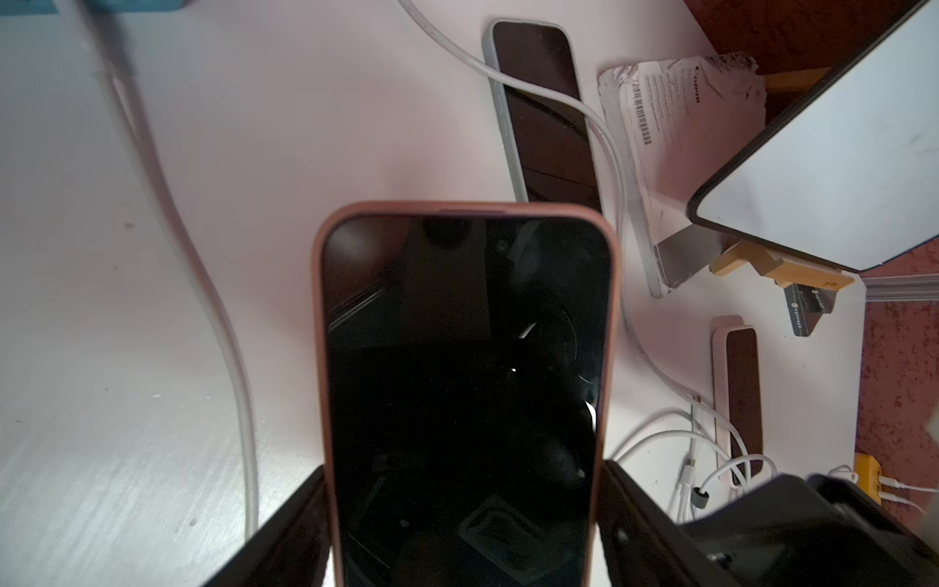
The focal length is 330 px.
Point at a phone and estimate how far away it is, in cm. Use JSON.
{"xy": [464, 298], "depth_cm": 7.8}
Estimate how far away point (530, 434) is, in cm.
8.3
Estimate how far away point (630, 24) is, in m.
0.297
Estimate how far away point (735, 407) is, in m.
0.335
